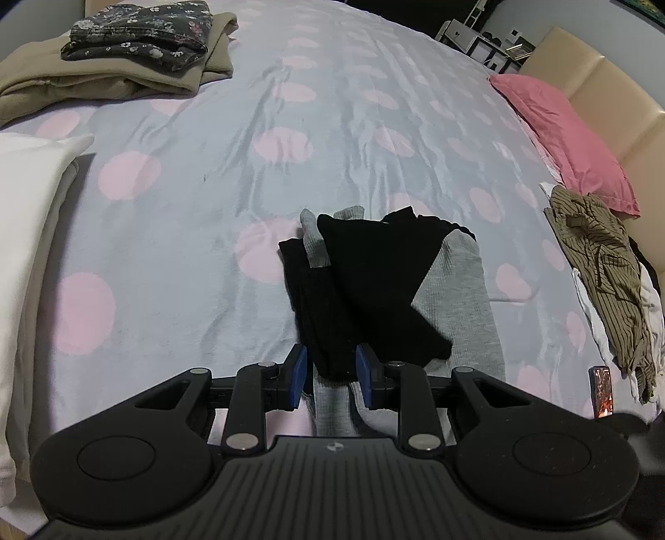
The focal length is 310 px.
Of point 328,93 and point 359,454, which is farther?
point 328,93

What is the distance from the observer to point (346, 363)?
212mm

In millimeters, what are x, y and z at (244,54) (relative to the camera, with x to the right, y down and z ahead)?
(-168, -417, 451)

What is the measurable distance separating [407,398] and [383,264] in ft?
0.622

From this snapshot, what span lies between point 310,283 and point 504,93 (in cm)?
125.0

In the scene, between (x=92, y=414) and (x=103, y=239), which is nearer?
(x=92, y=414)

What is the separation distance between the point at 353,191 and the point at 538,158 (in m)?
0.745

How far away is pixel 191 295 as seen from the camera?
8.98 inches

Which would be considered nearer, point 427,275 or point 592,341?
point 427,275

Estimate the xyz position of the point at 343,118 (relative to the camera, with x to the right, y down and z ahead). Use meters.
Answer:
(0.013, -0.236, 0.420)

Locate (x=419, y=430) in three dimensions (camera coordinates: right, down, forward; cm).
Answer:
(1.9, 3.5, 6.2)

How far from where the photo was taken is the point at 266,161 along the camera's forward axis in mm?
321

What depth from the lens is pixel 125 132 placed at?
0.275 metres

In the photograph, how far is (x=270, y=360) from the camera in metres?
0.227

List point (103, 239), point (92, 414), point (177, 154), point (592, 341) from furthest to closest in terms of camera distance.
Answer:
point (592, 341), point (177, 154), point (103, 239), point (92, 414)

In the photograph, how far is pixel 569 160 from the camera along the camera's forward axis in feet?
2.318

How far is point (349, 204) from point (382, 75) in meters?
0.461

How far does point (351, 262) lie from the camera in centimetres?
24.8

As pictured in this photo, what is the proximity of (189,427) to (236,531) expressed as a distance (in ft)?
0.110

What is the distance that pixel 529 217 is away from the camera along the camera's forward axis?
491mm

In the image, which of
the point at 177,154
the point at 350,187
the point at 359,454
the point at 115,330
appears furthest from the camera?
the point at 350,187

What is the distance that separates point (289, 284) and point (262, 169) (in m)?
0.139

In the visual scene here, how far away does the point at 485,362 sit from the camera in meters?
0.255
